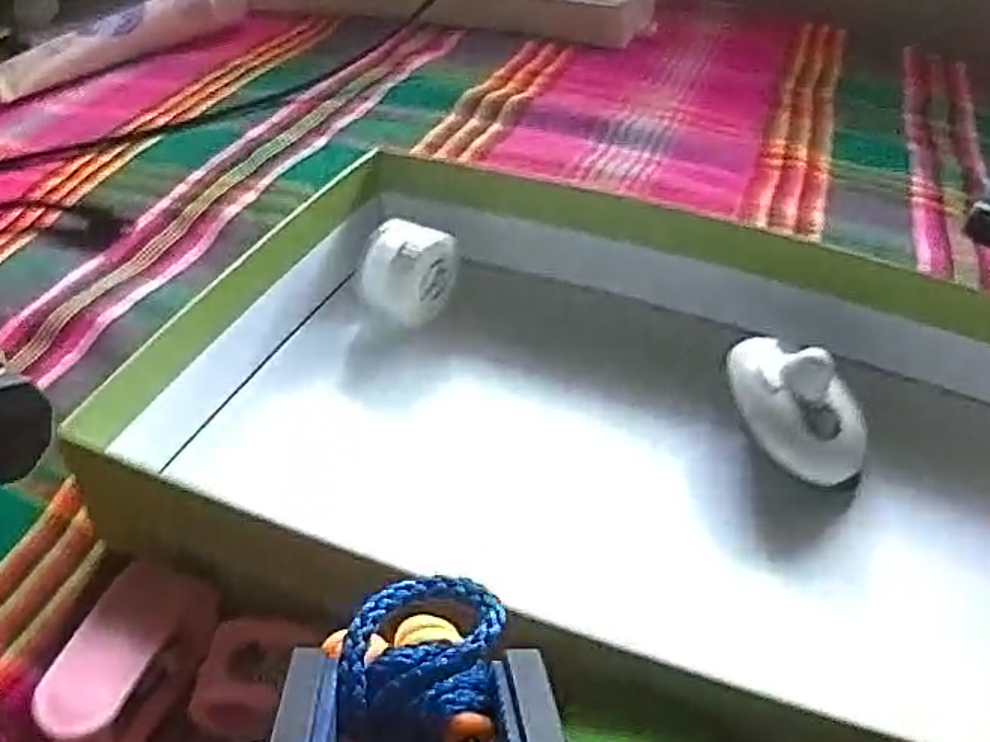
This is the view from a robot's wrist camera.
> Looking at this image, is the white roll placed to the right or the left of the pink clip?
right
> Destination is the pink clip. Moving the white roll there: closer to the camera or farther from the camera?
closer
> In the image, to move the white roll to the pink clip, is the direction down or up?
down
> Given a maximum jaw aperture of 0.6in, is the white roll too wide to be grasped between the jaws? True or false?
true
